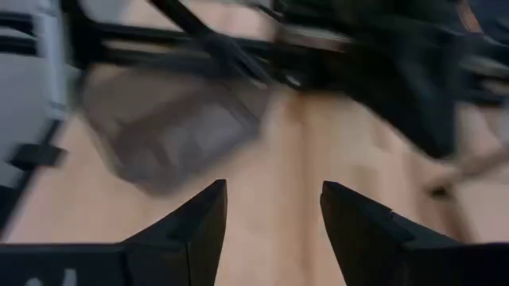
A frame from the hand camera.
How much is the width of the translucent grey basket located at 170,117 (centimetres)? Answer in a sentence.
The width of the translucent grey basket located at 170,117 is 20.1 centimetres.

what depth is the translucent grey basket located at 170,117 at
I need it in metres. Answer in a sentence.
The distance from the camera to the translucent grey basket located at 170,117 is 0.355 metres.

